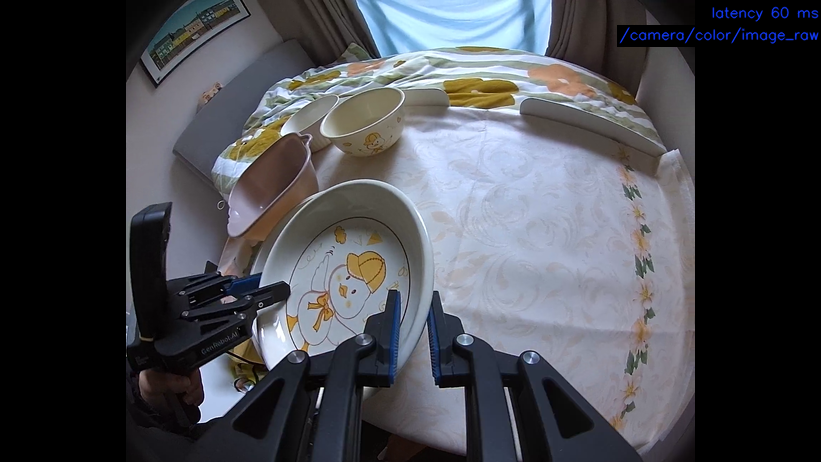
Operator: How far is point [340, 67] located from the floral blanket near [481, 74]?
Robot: 80.7 cm
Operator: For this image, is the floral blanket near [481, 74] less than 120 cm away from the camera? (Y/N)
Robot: Y
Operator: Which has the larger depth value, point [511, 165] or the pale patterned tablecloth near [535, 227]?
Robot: point [511, 165]
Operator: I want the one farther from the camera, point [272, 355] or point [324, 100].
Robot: point [324, 100]
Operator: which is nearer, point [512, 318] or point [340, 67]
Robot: point [512, 318]
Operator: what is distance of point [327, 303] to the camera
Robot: 15.8 cm
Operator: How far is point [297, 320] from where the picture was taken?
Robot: 16.0 cm
